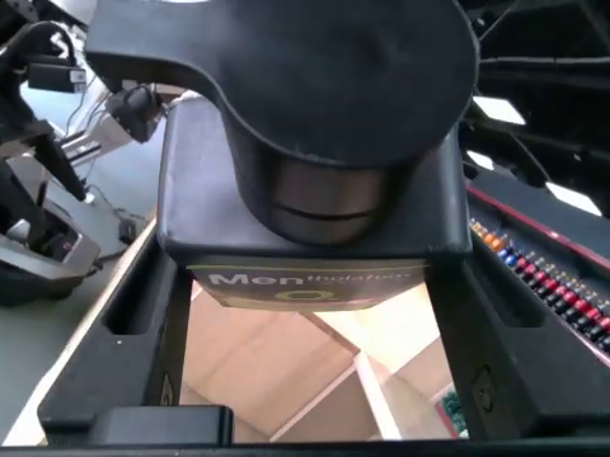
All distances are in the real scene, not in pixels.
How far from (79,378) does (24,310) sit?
171.1 cm

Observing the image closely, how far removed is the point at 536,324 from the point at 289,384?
73.9 cm

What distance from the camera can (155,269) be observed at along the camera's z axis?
3.66 inches

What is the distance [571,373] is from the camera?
0.076m

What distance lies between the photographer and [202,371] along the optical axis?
73.8 cm

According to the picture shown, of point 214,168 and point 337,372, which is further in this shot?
point 337,372

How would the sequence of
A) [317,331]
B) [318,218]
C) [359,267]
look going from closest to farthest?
[318,218] < [359,267] < [317,331]

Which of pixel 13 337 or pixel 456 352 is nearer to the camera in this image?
pixel 456 352

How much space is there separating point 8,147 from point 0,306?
1369mm

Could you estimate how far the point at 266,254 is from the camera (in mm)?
84

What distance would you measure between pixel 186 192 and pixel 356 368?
72.9 centimetres

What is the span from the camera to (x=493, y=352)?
0.084 meters

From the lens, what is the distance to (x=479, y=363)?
8.9 centimetres

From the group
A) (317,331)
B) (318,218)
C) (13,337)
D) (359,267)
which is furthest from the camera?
(13,337)

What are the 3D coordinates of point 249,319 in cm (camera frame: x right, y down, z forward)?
(-9.7, 15.7, 71.1)

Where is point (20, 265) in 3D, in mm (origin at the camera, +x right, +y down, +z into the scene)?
(-952, 126, 1303)

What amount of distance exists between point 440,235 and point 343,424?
0.815 m

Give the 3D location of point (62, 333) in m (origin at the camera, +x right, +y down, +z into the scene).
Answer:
(-0.914, 0.397, 1.483)

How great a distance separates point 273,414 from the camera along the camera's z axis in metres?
0.791

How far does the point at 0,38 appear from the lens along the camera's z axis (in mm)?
319

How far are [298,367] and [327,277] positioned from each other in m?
0.705

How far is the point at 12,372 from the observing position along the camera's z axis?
4.014 ft

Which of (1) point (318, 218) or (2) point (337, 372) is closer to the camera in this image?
(1) point (318, 218)
